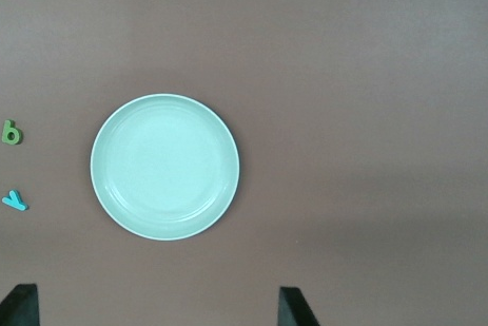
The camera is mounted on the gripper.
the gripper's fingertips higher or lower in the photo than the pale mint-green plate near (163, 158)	lower
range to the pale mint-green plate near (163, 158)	561 mm
